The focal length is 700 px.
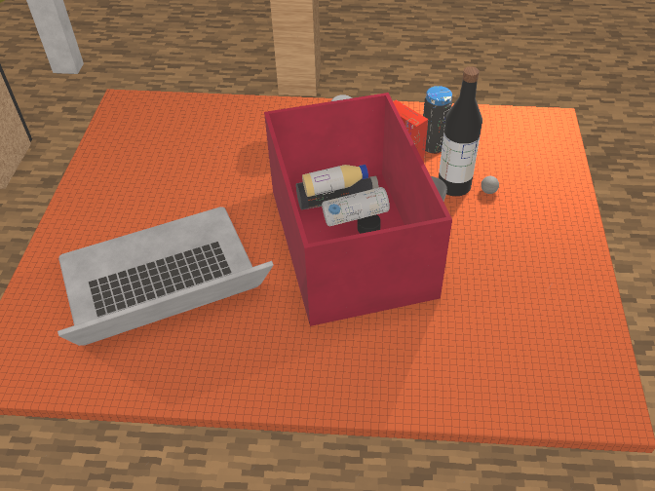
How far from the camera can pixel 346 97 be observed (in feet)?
5.208

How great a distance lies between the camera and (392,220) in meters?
1.508

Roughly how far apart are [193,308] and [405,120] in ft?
1.901

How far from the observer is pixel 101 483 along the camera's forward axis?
1.919 meters

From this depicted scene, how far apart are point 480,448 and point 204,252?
101.0 centimetres

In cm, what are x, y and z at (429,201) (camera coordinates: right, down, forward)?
(18.7, -8.2, 128.8)

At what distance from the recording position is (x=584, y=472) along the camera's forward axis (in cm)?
189.7

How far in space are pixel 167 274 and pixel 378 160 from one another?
52.4cm

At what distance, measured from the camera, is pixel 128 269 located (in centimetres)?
142.1

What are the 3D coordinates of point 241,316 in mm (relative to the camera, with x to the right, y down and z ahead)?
(-164, 135, 1351)

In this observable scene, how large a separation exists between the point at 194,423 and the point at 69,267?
439 mm

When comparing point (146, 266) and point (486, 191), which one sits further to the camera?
point (486, 191)

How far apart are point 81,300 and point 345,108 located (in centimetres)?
64.3

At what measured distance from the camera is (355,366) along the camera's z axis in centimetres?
126.8

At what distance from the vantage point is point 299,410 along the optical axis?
1.212m

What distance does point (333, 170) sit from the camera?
146.1 centimetres

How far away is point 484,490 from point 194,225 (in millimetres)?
1058

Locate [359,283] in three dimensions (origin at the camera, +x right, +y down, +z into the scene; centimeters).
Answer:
(5.7, 6.9, 127.2)

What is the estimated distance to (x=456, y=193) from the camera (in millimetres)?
1551
